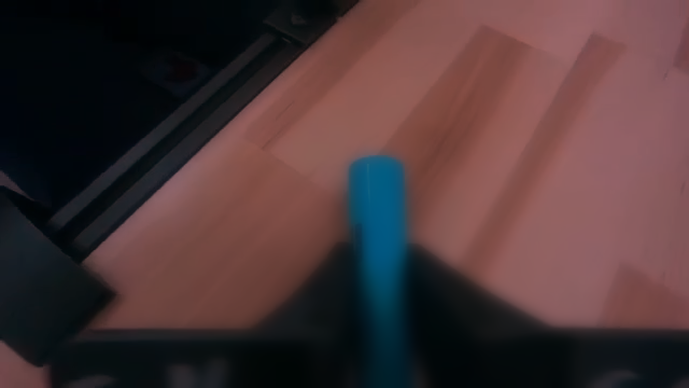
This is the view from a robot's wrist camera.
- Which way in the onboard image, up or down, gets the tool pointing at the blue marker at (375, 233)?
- Up
